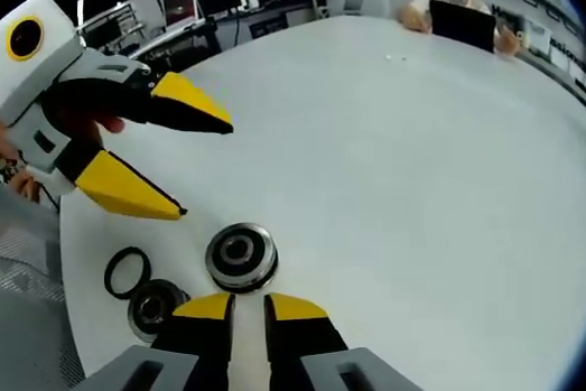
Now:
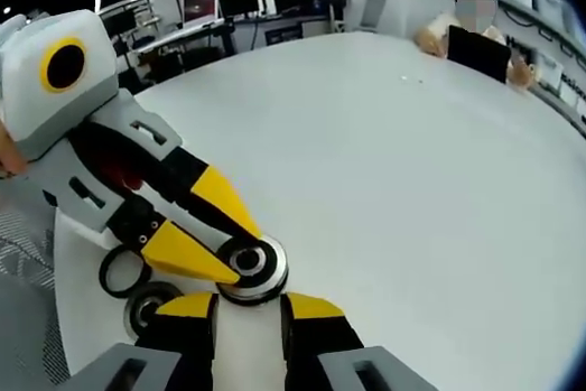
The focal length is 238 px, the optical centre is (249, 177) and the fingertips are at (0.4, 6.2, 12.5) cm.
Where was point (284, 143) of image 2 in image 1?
[270, 135]
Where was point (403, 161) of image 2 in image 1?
[389, 141]
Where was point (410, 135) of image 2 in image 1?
[396, 113]
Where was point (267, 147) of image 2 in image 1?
[254, 140]
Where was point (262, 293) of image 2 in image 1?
[250, 280]
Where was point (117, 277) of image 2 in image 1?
[120, 279]
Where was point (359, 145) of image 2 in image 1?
[343, 128]
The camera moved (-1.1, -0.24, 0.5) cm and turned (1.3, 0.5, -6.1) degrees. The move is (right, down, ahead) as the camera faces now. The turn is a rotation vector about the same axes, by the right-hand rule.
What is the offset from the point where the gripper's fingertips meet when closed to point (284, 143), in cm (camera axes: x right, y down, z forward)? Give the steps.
In image 1: (270, 135)
Lens distortion: small
Without the rotation = (270, 135) rotated by (-1.3, -0.5, 6.1) degrees = (272, 143)
Disparity in x = 272 − 284 = -12 px
Pixels from centre = 272 − 249 = 23 px
Depth = (focal length × move right − pixels from centre × move ahead) ÷ disparity = (238 × (-1.1) − 23 × 0.5) ÷ (-12) = (-261.8 − 11.5) ÷ (-12) = -273.3 ÷ (-12) = 22.8 cm
Right of the camera = (x − centre x) × depth ÷ focal length = (284 − 249) × 22.8 ÷ 238 = 3.4 cm
Down from the camera = (y − centre y) × depth ÷ focal length = (143 − 177) × 22.8 ÷ 238 = -3.3 cm
Offset = (right, down, depth) − fingertips = (3.4, -3.3, 22.8) − (0.4, 6.2, 12.5) = (3.0, -9.5, 10.3) cm
Between the fingers? no
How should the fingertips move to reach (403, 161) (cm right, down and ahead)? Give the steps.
In image 1: (389, 141)
Lens distortion: too large to triangulate
Depth by eye ≈ 18.9 cm
Right of the camera ≈ 14.5 cm
Down from the camera ≈ -1.5 cm
Offset = (right, down, depth) − fingertips = (14.5, -1.5, 18.9) − (0.4, 6.2, 12.5) = (14.1, -7.7, 6.4) cm
Between the fingers? no
